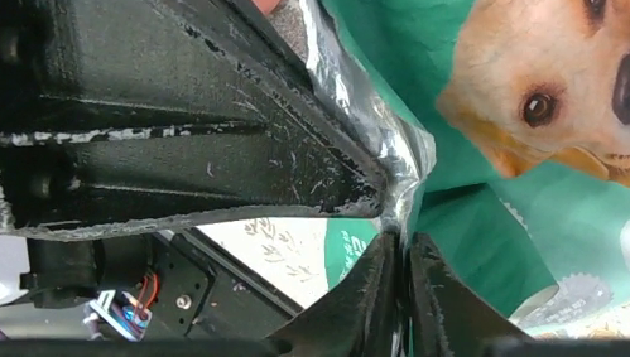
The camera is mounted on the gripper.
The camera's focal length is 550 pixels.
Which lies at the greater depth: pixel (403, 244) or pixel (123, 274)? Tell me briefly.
Comparing pixel (403, 244) with pixel (123, 274), the object at greater depth is pixel (123, 274).
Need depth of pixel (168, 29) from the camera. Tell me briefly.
The camera is separated from pixel (168, 29) by 0.110m.
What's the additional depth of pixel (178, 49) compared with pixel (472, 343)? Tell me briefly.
Subtracting the depth of pixel (472, 343) from that of pixel (178, 49) gives 0.040m.
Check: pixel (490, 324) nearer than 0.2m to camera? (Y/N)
Y.
